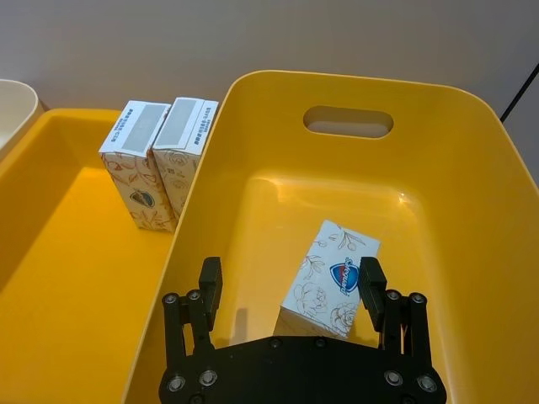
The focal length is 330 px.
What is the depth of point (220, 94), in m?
0.300
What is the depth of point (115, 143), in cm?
23.2
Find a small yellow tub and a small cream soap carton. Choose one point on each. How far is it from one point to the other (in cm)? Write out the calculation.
Small yellow tub: at (442, 188), depth ≈ 29.9 cm
Small cream soap carton: at (126, 151), depth ≈ 22.7 cm
Difference in the image plane ≈ 25.6 cm
Depth difference = 29.9 − 22.7 = 7.2 cm
Distance = √(difference in the image plane² + depth difference²) = √(25.6² + 7.2²) = 26.6 cm
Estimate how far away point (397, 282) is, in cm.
28.3
